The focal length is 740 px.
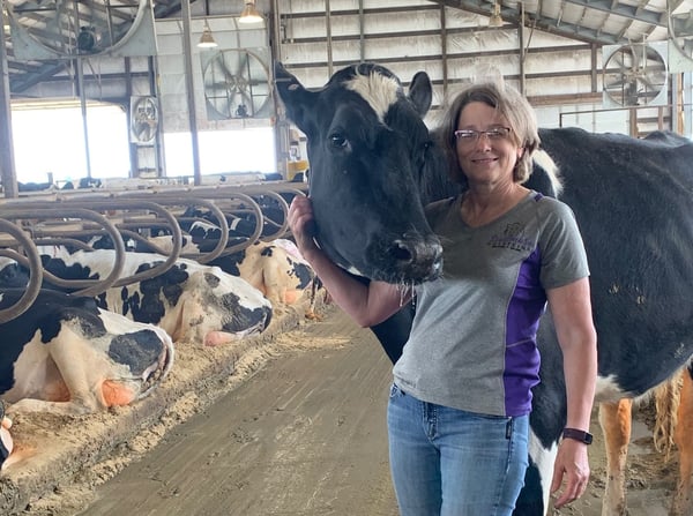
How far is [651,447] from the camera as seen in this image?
3662 millimetres

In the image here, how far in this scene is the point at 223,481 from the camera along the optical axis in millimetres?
3369

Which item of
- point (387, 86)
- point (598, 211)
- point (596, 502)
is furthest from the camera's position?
point (596, 502)

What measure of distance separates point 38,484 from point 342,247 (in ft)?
6.91

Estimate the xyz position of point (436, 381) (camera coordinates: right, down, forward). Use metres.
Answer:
(0.18, 0.24, 1.47)

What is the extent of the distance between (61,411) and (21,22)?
16.4 ft

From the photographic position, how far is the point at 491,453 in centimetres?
141

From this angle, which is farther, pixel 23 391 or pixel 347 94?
pixel 23 391

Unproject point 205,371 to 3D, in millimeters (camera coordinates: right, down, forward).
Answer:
(-926, 741, 4875)

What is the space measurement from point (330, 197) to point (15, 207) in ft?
9.96

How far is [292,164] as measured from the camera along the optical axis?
479 inches

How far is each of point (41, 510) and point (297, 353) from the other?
2.90 m

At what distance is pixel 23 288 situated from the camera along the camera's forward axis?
479 centimetres

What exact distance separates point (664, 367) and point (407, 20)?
59.5 ft

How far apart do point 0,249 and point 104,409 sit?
99cm

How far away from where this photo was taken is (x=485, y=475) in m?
1.41

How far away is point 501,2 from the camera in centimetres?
1861

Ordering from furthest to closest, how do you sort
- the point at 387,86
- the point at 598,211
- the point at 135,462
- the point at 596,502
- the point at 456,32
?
1. the point at 456,32
2. the point at 135,462
3. the point at 596,502
4. the point at 598,211
5. the point at 387,86

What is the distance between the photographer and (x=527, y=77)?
19.4m

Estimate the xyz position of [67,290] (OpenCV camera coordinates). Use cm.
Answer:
(-183, 21, 488)

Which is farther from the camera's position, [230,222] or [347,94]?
[230,222]

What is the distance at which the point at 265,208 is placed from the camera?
27.8 feet

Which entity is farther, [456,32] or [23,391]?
[456,32]
